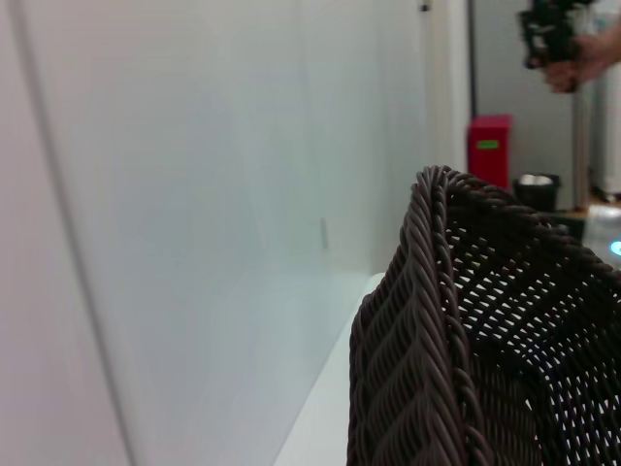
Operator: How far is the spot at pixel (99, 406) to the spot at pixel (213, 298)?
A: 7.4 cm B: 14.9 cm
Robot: B: 14.9 cm
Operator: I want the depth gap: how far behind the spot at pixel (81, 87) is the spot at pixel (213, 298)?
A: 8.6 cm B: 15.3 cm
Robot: B: 15.3 cm
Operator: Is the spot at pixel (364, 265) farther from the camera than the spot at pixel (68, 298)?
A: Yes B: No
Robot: A: Yes
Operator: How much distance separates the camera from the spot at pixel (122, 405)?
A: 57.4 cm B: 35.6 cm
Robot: B: 35.6 cm
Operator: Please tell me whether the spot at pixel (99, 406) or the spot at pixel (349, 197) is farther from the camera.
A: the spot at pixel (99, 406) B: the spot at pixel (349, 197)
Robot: B: the spot at pixel (349, 197)
